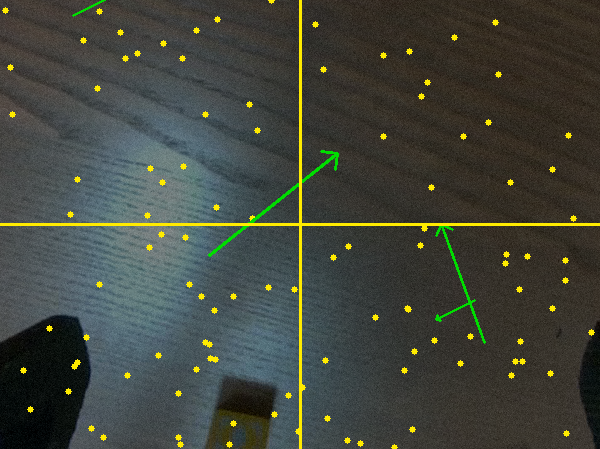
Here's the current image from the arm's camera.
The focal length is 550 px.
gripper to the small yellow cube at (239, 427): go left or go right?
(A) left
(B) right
(A) left
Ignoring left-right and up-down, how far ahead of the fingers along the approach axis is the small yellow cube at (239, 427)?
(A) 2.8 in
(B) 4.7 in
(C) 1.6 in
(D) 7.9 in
(B) 4.7 in
